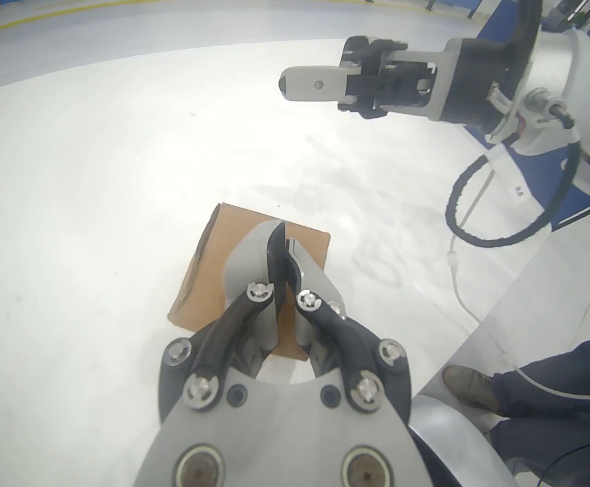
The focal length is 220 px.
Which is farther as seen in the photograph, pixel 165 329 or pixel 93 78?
pixel 93 78

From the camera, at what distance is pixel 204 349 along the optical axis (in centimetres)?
6.9

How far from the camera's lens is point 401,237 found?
10.68 inches

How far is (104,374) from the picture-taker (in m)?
0.162

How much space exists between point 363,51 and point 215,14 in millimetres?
2589

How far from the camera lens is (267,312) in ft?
0.296

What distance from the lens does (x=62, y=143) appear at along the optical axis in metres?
0.246

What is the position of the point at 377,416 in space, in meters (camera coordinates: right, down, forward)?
(0.024, 0.044, 0.054)

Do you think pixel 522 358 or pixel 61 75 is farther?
pixel 522 358

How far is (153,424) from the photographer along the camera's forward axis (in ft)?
0.505

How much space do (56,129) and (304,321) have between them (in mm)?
381

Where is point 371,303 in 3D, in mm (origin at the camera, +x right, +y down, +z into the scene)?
(88, 62, 227)

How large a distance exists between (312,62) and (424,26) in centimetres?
398.0

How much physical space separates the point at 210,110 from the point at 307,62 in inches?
9.85

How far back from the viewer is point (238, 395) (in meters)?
0.061

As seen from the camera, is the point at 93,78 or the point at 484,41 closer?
the point at 484,41

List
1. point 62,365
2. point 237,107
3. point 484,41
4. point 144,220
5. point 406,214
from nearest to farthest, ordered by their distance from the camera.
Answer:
point 484,41
point 62,365
point 144,220
point 406,214
point 237,107

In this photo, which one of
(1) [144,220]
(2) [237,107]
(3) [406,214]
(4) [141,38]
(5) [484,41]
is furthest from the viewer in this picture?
(4) [141,38]

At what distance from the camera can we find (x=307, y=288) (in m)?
0.098

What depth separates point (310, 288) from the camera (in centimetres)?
9.8

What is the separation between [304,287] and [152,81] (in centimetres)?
40.8

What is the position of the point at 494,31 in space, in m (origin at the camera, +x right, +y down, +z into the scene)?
(0.414, -0.422, 0.374)

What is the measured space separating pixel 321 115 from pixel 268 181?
0.560 ft
